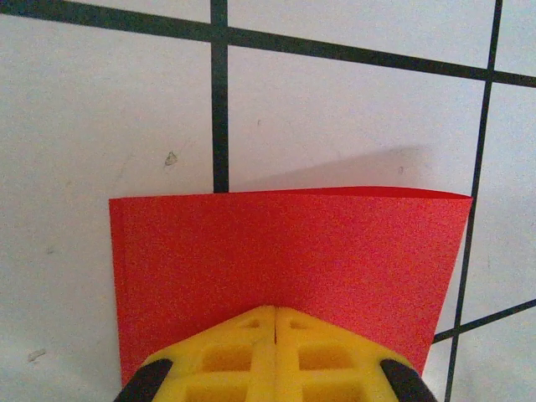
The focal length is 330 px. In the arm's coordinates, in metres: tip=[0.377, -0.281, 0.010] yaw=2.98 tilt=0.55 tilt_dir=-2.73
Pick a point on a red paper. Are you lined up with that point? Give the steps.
Red paper: pixel (285, 251)
Going straight down, the gripper lands at: (270, 322)
Gap right in the picture ≈ 0.000 m
Gap up in the picture ≈ 0.023 m
Picture right, in the arm's axes = (cos(yaw), sin(yaw)) = (cos(2.98), sin(2.98)) = (-0.987, 0.161)
Picture up, in the arm's axes = (-sin(yaw), cos(yaw)) = (-0.161, -0.987)
Move = gap right × picture right + gap up × picture up = 0.000 × (-0.987, 0.161) + 0.023 × (-0.161, -0.987) = (-0.004, -0.023) m
Goal = tip + move = (0.377, -0.281) + (-0.004, -0.023) = (0.373, -0.304) m
Distance to move = √((-0.004)² + (-0.023)²) = 0.023 m
Lined up (within 0.02 m)? 0.023 ≥ 0.02, so no
